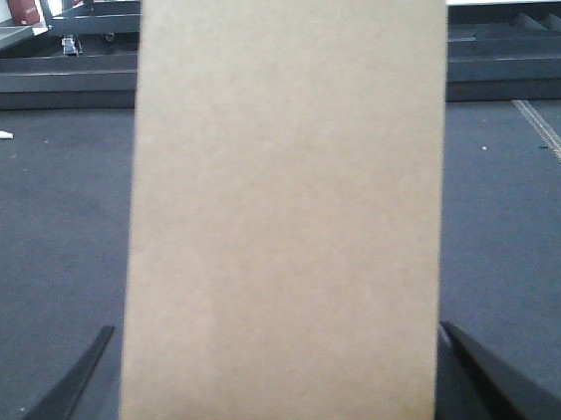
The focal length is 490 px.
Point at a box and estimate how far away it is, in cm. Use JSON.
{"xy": [286, 199], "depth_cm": 8.6}
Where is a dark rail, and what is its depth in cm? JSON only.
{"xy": [41, 86], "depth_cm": 105.7}
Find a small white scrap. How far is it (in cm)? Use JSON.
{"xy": [4, 134], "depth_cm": 98.1}
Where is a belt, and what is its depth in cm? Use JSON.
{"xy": [41, 219], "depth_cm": 72.2}
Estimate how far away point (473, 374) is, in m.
0.09
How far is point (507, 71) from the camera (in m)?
0.91
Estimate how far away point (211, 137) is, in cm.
8.7
